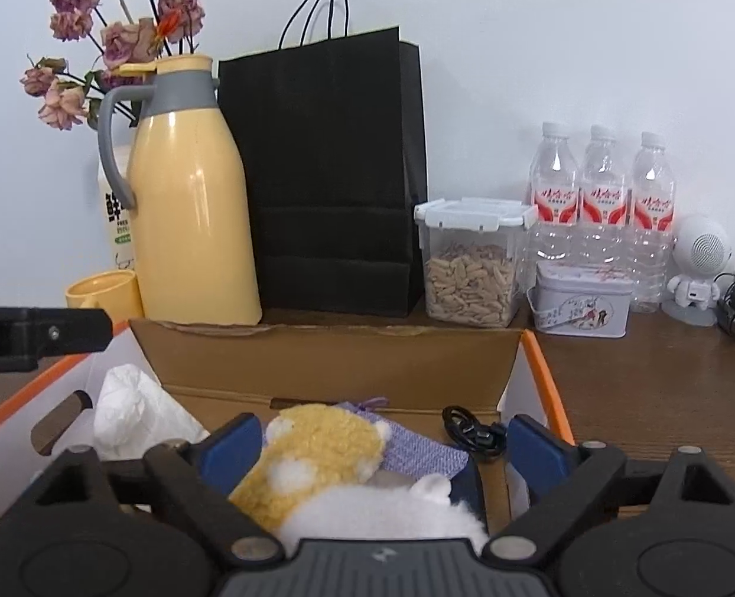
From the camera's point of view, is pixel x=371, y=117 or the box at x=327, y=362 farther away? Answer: pixel x=371, y=117
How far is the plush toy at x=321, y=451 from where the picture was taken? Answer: 17.9 centimeters
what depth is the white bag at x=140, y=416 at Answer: 21.6 centimeters
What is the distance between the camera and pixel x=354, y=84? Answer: 43.9 centimeters
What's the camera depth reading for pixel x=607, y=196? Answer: 45.0 centimeters
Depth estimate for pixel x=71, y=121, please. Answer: 46.3 centimeters
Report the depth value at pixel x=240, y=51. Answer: 57.3 centimeters
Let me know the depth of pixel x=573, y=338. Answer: 42.7 centimeters
